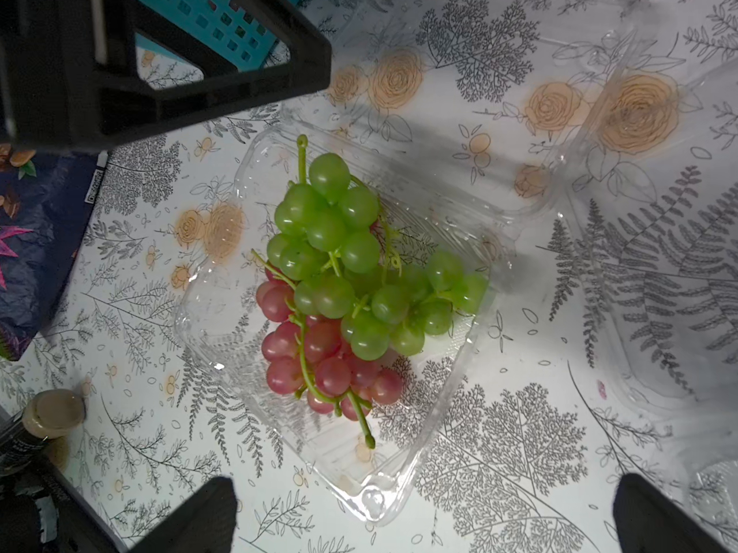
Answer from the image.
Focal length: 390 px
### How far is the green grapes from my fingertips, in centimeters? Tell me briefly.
From the end effector fingertips to the green grapes it is 10.7 cm.

